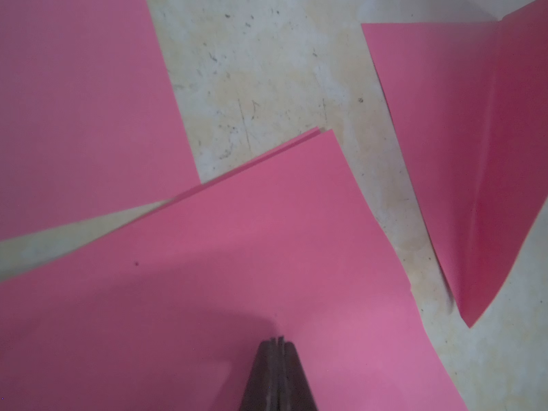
Camera distance of the half-folded pink sheet @ (466, 141)?
Answer:
169 mm
Estimate the extra distance from the camera to the surface at (309, 82) compared with the folded pink paper @ (253, 249).
Answer:
28 mm
Work out how far the surface at (395, 64) is from the half-folded pink sheet @ (466, 141).
Answer:
76 mm
